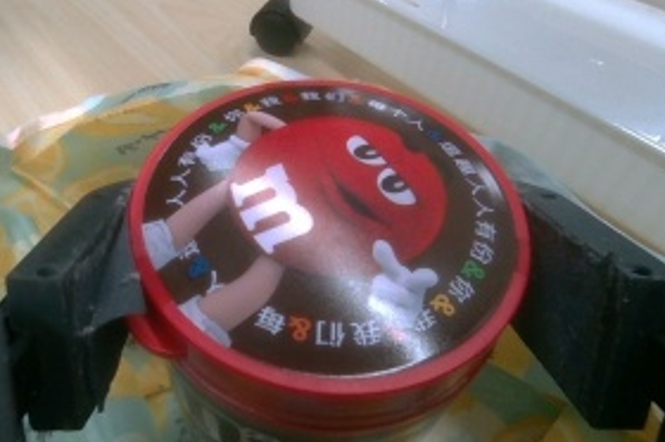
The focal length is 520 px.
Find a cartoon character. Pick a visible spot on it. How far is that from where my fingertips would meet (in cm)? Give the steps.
Where the fingertips would meet: pixel (310, 205), depth ≈ 11.2 cm
Cartoon character: pixel (331, 193), depth ≈ 8.2 cm
Forward = object depth - fingertip depth = 8.2 - 11.2 = -3.0 cm
Right of the fingertips ≈ 0.1 cm
Down from the fingertips ≈ -0.4 cm
Straight-line distance = √(forward² + right² + down²) = √((-3.0)² + 0.1² + (-0.4)²) = 3.0 cm
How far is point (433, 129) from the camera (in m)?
0.094
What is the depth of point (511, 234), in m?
0.079
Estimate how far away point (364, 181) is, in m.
0.084
